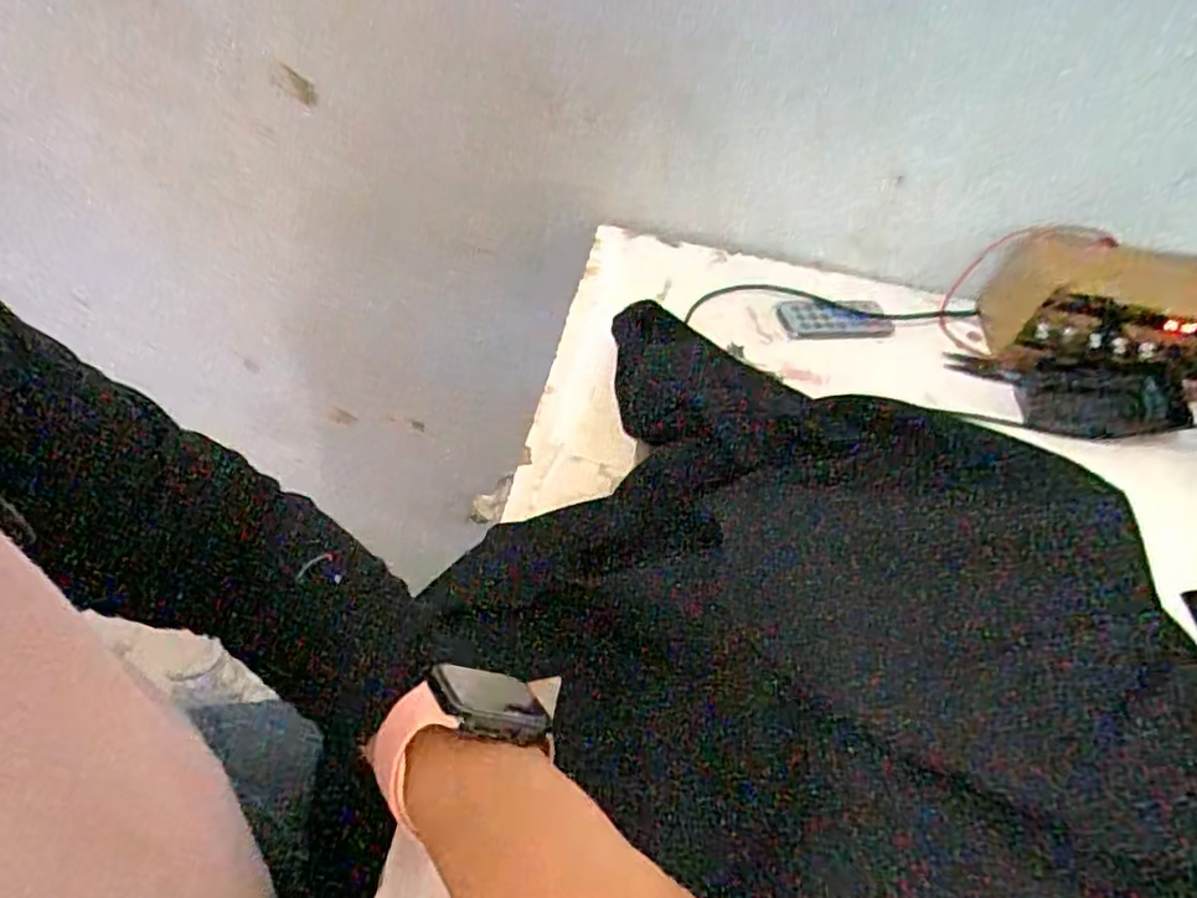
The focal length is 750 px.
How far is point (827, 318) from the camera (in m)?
0.562
